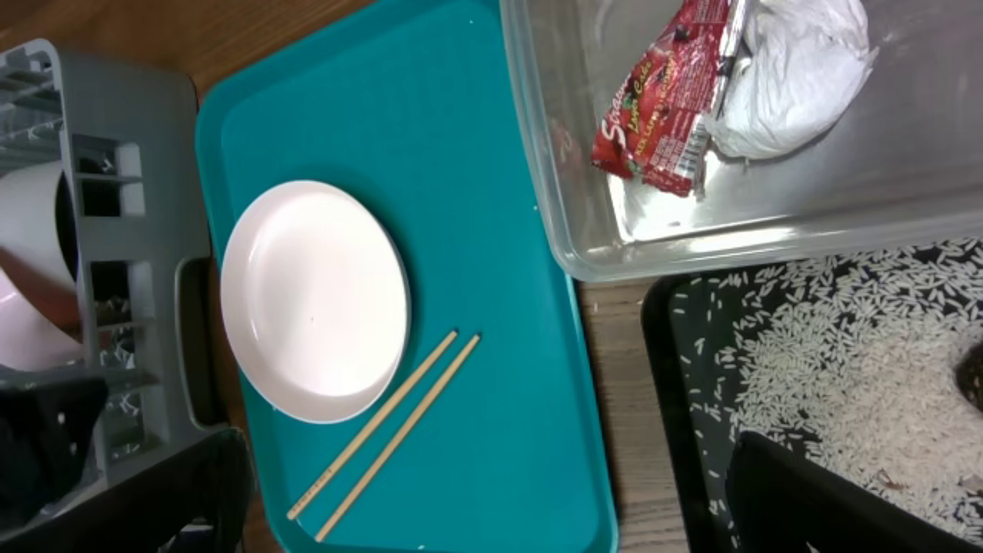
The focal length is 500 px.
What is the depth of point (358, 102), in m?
0.38
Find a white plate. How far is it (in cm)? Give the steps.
Pixel: (315, 297)
Edges: (314, 182), (314, 421)
Span in the image = 421 − 182 = 239 px
Real span ≈ 19.0 cm
Distance = focal length × real span ÷ span in the image = 500 × 19.0 ÷ 239 = 39.7 cm
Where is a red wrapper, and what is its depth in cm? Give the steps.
Pixel: (650, 143)
Edges: (630, 74), (711, 101)
Span in the image = √((711 − 630)² + (101 − 74)²) = 85 px
Real span ≈ 4.5 cm
Distance = focal length × real span ÷ span in the image = 500 × 4.5 ÷ 85 = 26.5 cm
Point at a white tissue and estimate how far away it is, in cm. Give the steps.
Pixel: (800, 83)
Edges: (750, 61), (850, 101)
Span in the image = √((850 − 750)² + (101 − 61)²) = 108 px
Real span ≈ 4.7 cm
Distance = focal length × real span ÷ span in the image = 500 × 4.7 ÷ 108 = 21.8 cm
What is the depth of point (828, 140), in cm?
25.5
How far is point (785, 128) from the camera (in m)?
0.23
